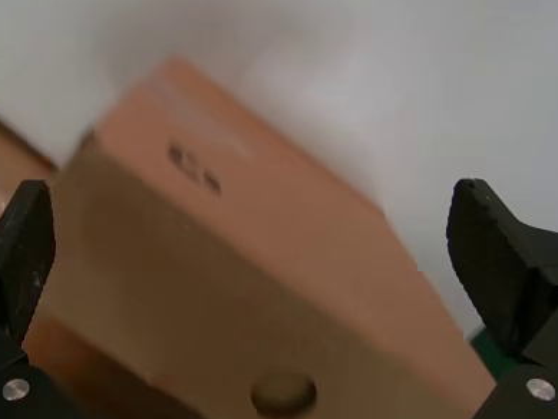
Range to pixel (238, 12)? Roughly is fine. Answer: 38 centimeters
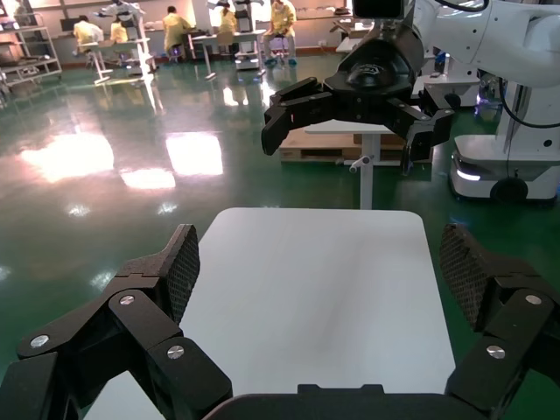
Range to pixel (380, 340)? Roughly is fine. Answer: 61 centimeters
